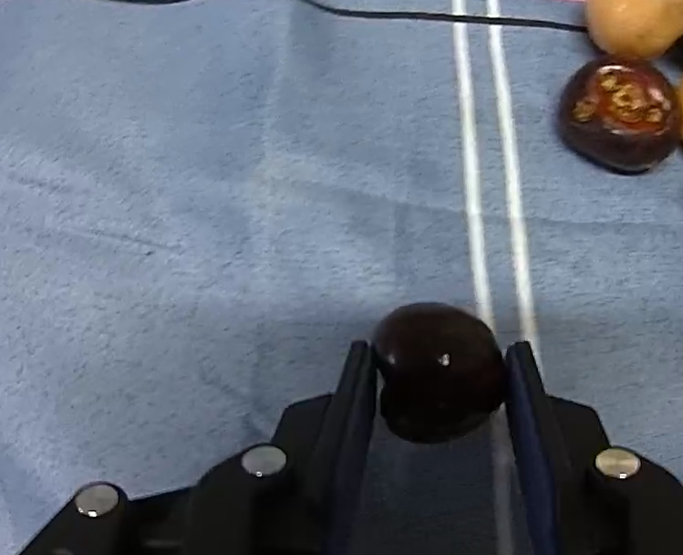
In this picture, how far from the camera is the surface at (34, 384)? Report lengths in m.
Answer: Roughly 0.150 metres.
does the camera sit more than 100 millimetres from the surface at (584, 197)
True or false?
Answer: true
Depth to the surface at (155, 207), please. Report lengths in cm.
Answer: That's 16.7 centimetres.
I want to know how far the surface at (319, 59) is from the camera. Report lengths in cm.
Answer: About 18.2 centimetres.
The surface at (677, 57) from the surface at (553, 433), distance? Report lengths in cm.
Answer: Roughly 17.7 centimetres in a straight line.
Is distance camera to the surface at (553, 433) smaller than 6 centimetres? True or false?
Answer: false
